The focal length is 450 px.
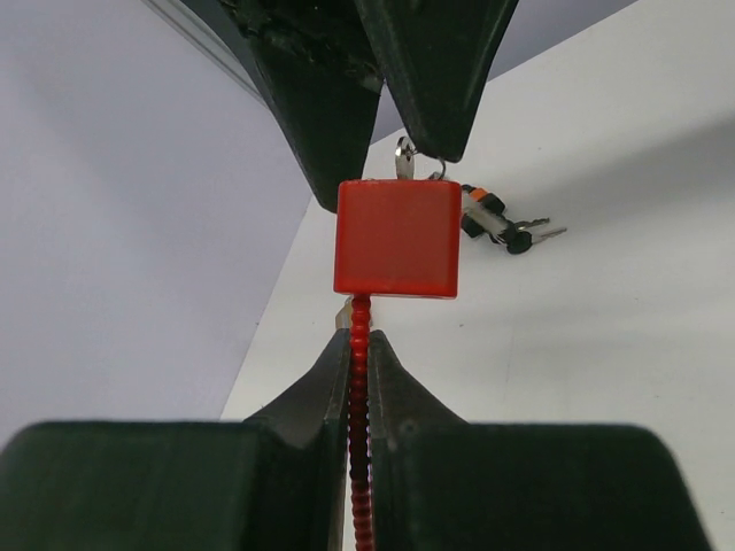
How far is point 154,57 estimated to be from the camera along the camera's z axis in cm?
66.4

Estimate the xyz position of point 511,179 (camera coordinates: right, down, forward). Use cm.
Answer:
(14.7, -10.5, 46.3)

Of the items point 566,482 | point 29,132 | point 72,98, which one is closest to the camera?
point 566,482

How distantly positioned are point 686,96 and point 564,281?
0.183 meters

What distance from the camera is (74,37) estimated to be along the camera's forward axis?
59.4 cm

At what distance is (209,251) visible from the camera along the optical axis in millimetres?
682

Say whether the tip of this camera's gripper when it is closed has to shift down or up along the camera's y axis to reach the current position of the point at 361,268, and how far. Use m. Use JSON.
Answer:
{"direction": "up", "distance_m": 0.022}

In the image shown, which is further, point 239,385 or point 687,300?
point 239,385

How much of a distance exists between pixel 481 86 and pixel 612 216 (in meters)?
0.294

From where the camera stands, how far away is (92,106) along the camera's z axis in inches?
23.49

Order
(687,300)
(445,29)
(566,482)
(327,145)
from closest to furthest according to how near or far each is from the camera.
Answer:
(566,482) → (445,29) → (327,145) → (687,300)

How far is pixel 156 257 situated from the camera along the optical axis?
0.626m

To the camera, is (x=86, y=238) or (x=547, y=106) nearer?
(x=547, y=106)

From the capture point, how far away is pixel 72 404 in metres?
0.534

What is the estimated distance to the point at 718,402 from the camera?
9.67 inches

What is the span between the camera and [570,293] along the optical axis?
34.7 cm

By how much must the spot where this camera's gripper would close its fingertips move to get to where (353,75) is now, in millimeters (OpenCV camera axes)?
(-3, -99, 25)

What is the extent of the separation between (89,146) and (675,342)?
2.227 feet

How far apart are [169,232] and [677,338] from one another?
0.616 metres

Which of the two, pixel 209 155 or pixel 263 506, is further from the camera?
pixel 209 155

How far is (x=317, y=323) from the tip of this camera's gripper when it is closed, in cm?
44.8

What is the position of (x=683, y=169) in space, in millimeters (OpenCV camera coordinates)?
(235, -84, 331)

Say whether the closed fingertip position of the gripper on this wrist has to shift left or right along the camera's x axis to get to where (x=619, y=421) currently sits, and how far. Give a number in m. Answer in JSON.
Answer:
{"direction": "right", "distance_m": 0.159}

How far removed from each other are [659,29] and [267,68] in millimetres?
439

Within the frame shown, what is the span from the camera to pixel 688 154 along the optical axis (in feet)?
1.098

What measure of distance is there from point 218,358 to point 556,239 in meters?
0.503

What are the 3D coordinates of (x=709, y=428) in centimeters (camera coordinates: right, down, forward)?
(18.6, 8.1, 24.3)
